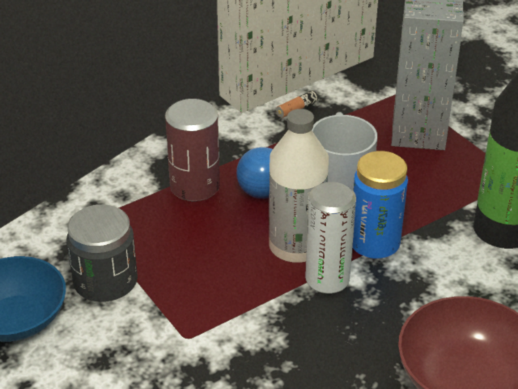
In the comparison between the can seen at [329, 237] and the box seen at [426, 72], the closer to the camera is the can.
The camera depth at the jar seen at [101, 253] is 1.2 metres.
From where the picture was taken, the ball seen at [255, 173] is about 1.4 metres away.
